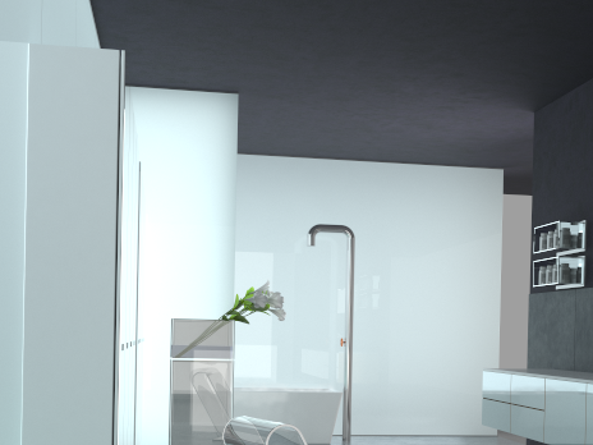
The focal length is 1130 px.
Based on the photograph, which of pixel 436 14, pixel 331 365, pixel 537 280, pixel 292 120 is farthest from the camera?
pixel 331 365

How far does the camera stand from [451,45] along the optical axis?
31.2ft

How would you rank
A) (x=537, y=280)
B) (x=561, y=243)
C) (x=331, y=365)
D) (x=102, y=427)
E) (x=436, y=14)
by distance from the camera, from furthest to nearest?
1. (x=331, y=365)
2. (x=537, y=280)
3. (x=561, y=243)
4. (x=436, y=14)
5. (x=102, y=427)

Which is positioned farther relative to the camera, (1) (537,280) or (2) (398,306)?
(2) (398,306)

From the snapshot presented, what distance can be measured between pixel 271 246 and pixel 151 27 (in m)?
6.37

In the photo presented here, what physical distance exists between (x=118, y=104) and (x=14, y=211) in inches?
28.5

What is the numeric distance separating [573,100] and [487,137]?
9.08ft

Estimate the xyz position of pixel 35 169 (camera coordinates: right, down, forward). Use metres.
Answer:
(-1.10, -0.21, 5.02)

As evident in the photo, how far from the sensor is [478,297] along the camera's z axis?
620 inches

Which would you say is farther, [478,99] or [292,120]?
[292,120]

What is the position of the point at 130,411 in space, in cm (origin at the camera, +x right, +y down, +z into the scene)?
(-99, 113, 688)

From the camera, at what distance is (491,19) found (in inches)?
343

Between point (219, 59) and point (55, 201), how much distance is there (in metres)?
5.56

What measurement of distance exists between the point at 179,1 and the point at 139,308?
231 centimetres

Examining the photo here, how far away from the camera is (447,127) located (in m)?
13.1

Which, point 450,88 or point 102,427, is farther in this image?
point 450,88

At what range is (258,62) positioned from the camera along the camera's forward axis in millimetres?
10416

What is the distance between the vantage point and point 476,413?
15577 millimetres

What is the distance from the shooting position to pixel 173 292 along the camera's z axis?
11469 mm

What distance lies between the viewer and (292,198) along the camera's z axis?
15.6 metres

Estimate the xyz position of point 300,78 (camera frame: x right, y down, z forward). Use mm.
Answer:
(55, -1345, 10988)

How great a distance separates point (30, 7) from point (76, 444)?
1873mm

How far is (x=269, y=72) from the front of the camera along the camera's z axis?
10793 mm
